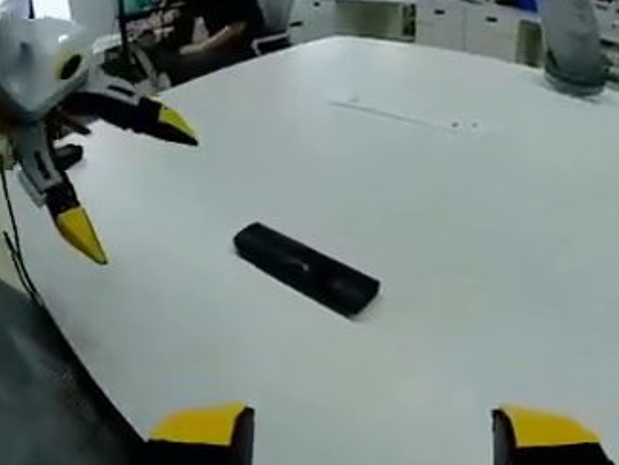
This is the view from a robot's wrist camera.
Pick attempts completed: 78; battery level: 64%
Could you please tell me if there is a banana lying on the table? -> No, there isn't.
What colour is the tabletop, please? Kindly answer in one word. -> White
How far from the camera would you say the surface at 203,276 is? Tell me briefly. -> Estimated at 37.8 cm.
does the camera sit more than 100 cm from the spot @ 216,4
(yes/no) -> Yes
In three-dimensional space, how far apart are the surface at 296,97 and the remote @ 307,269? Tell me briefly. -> Somewhere around 51.2 cm.
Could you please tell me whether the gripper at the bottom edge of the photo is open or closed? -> The gripper at the bottom edge is open.
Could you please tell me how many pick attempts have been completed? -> 78 pick attempts have been completed.
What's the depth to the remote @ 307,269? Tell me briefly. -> Approximately 34.9 cm.
